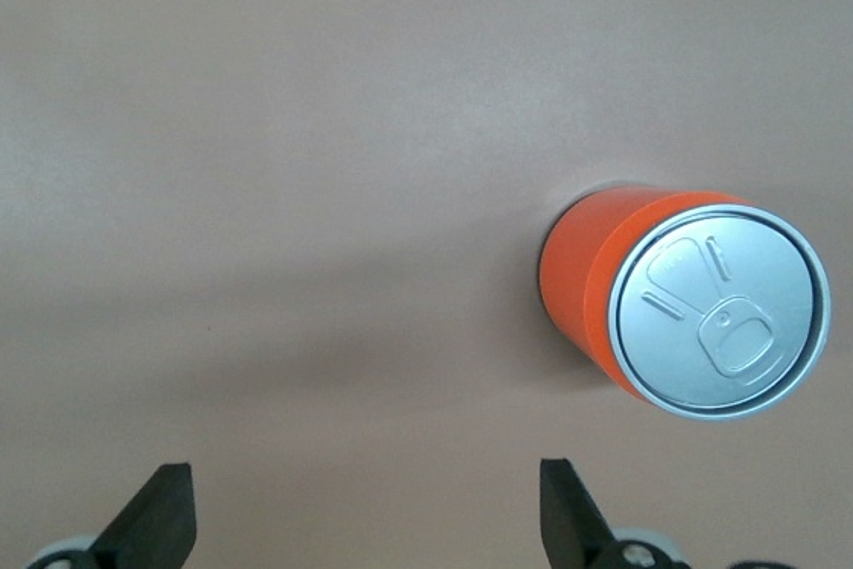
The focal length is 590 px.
<question>how long the can in real life
1. 25.2 centimeters
2. 14.1 centimeters</question>
<answer>1</answer>
<question>would the can be more than 7 centimeters across
1. Yes
2. No</question>
<answer>1</answer>
<question>Camera-to-can range?
1. 43.5 centimeters
2. 29.5 centimeters
3. 19.9 centimeters
4. 64.3 centimeters</question>
<answer>1</answer>
